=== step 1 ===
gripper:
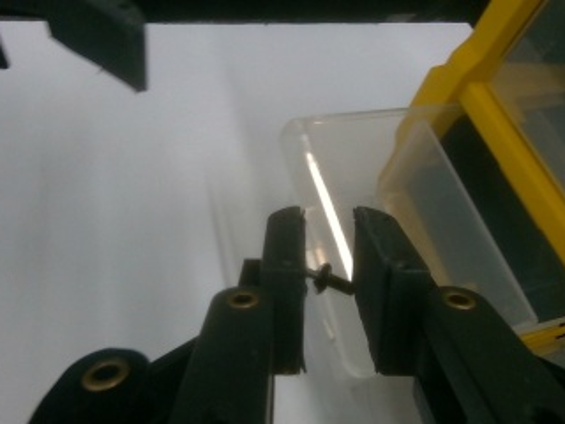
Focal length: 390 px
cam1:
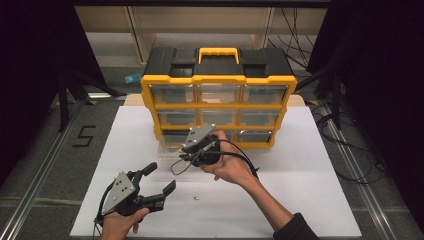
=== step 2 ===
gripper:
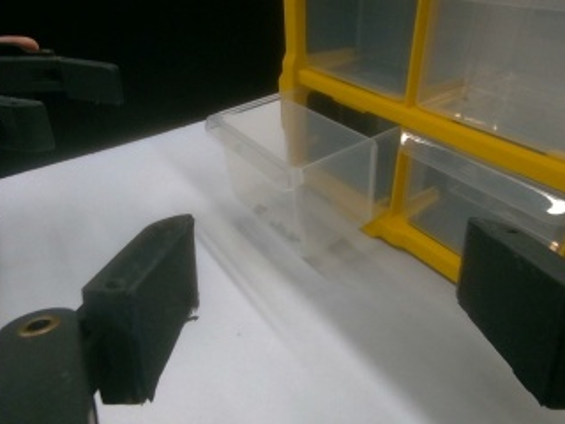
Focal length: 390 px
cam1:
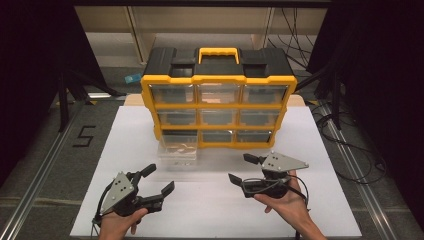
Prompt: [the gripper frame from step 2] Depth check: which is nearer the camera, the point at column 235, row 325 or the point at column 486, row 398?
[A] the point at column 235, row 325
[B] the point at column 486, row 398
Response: [B] the point at column 486, row 398

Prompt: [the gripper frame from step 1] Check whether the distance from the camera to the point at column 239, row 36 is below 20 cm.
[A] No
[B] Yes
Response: [A] No

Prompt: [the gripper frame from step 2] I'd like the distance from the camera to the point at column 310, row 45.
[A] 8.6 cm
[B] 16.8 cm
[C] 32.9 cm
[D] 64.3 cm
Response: [C] 32.9 cm

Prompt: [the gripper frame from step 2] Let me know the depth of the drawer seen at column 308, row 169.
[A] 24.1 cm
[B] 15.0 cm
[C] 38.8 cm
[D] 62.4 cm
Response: [A] 24.1 cm

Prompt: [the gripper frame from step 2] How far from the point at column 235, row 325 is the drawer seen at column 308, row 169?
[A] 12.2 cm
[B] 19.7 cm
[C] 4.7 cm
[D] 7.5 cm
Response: [A] 12.2 cm

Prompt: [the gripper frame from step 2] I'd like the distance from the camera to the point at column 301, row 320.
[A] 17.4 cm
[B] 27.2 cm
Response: [B] 27.2 cm

